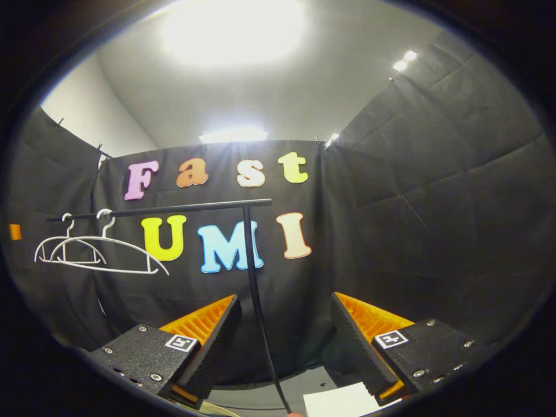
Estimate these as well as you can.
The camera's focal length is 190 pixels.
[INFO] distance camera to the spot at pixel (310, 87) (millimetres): 2064
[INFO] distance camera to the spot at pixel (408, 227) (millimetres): 641
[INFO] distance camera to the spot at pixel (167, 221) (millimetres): 1095
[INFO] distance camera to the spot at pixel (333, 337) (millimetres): 1001
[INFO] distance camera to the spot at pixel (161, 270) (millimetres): 915
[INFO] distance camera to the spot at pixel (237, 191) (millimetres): 1241
